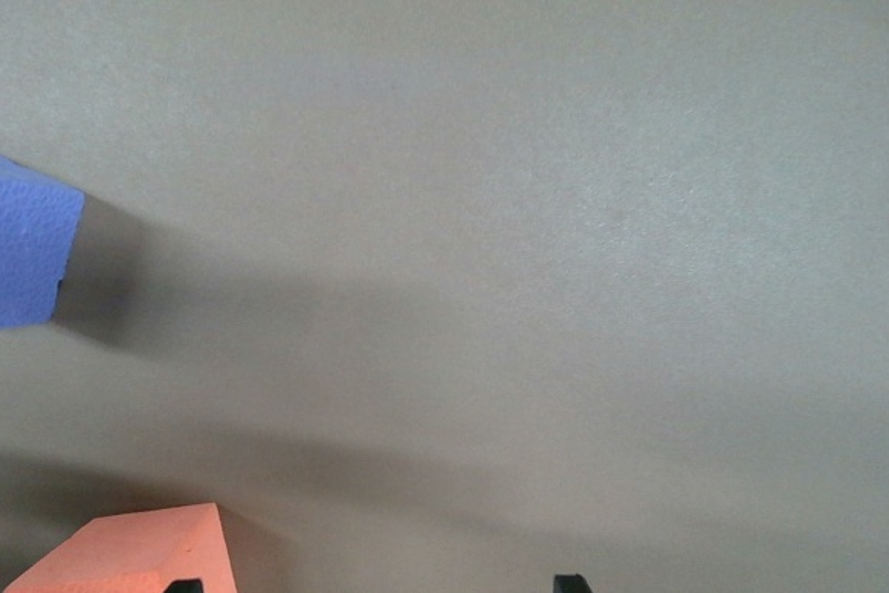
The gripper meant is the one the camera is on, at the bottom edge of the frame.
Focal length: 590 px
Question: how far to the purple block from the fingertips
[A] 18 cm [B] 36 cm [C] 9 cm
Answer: A

